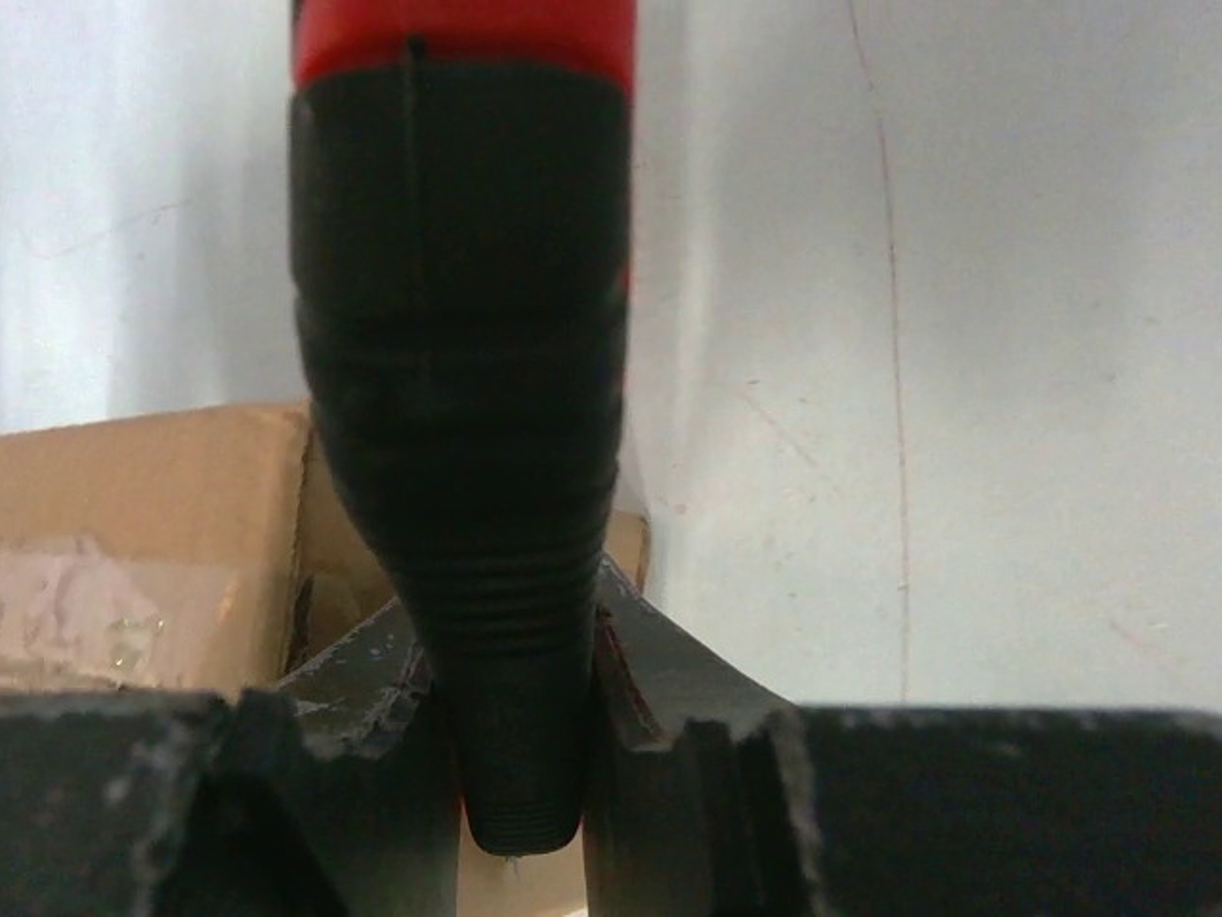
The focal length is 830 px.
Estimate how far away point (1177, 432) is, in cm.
15.6
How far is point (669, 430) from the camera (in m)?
0.22
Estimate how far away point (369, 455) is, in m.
0.06
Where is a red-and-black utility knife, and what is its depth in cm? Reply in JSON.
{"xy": [463, 106], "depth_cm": 4.7}
